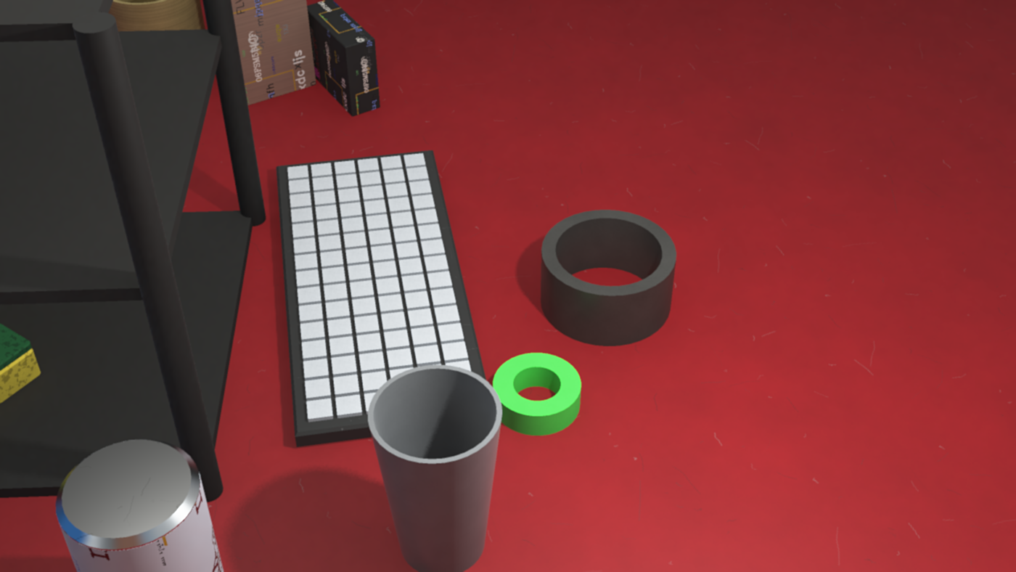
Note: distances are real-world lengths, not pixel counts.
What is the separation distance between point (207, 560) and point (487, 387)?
17.8 centimetres

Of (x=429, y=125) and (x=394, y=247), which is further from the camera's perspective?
(x=429, y=125)

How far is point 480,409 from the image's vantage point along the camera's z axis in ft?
2.378

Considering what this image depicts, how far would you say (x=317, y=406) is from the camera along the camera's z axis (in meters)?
0.834

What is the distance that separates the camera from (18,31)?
0.584 metres

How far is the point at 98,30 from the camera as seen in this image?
1.895 ft

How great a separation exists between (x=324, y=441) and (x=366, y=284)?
0.142 metres

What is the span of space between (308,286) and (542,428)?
0.701ft

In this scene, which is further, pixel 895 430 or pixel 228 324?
pixel 228 324

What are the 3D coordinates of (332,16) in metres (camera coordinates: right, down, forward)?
(-0.153, -0.236, 1.112)

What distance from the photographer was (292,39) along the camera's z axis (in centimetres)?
111.7

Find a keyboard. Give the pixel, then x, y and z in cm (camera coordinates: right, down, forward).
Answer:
(366, 286), at (-10.3, 0.0, 92.3)

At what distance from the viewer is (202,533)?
677 millimetres

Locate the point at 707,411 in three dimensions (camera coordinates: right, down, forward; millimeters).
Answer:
(134, 85, 852)

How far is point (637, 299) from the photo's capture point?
0.875m

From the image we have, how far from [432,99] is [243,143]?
0.237 meters

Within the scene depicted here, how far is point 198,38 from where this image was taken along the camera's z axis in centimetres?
88.7

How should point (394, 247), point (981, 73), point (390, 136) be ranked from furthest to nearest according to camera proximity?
1. point (981, 73)
2. point (390, 136)
3. point (394, 247)
